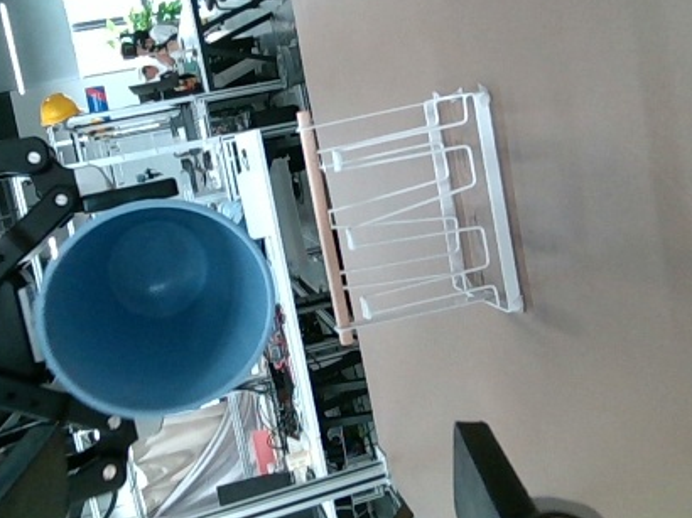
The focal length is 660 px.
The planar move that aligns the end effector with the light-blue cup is 4 cm to the left and 1 cm up.
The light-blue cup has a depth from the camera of 25 cm.
